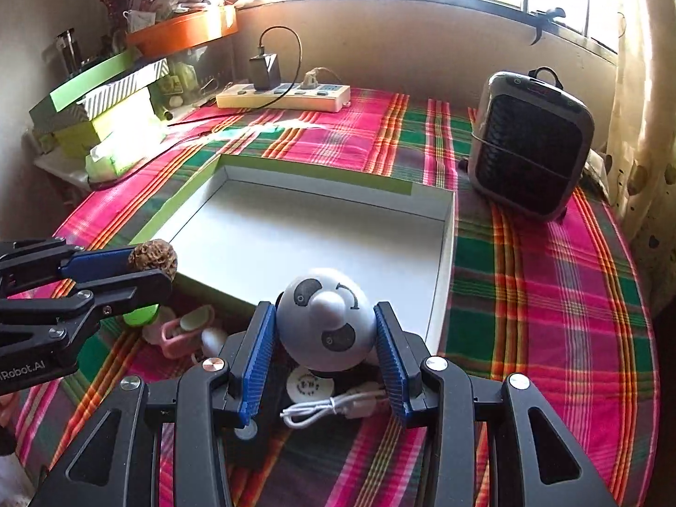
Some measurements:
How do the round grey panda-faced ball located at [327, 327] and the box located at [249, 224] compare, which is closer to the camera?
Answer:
the round grey panda-faced ball
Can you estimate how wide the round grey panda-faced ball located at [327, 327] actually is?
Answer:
approx. 40 mm
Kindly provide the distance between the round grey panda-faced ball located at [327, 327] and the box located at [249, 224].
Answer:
approx. 174 mm
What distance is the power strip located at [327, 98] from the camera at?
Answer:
approx. 418 mm
